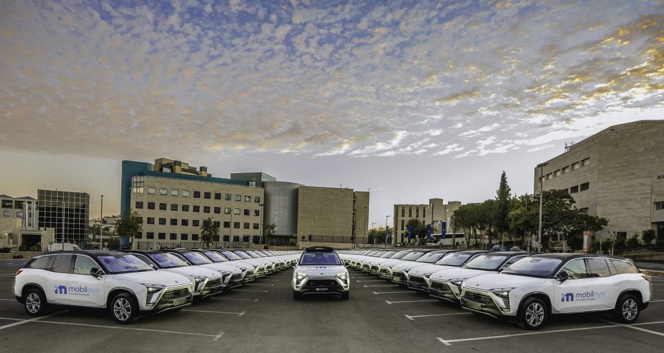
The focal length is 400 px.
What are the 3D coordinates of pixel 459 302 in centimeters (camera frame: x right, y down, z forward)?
(346, 342, 1083)

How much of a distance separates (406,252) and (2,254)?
4642 centimetres

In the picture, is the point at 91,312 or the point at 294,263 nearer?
the point at 91,312

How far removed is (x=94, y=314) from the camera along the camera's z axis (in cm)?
1025

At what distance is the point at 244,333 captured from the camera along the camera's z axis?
8328 millimetres

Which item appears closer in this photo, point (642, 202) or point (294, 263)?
point (294, 263)

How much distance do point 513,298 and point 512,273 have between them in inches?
54.5

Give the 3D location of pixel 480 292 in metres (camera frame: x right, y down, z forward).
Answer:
(3.39, 2.65, 9.12)

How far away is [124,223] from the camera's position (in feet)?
226

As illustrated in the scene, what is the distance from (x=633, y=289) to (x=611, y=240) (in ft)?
159

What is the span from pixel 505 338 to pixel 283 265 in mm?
20685

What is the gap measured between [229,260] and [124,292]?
9.35m

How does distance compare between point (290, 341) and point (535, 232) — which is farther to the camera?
point (535, 232)

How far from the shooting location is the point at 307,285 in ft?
41.9

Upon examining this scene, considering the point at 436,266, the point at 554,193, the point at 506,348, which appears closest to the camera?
the point at 506,348

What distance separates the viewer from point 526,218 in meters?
49.4

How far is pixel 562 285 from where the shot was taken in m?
8.96

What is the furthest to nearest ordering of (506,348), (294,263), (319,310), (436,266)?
1. (294,263)
2. (436,266)
3. (319,310)
4. (506,348)

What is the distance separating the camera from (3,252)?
159 feet

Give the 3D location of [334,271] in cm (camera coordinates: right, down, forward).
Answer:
(10, 315, 1321)

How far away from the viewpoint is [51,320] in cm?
952

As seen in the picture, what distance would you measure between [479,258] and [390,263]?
665 centimetres

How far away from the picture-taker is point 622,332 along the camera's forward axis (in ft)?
28.7
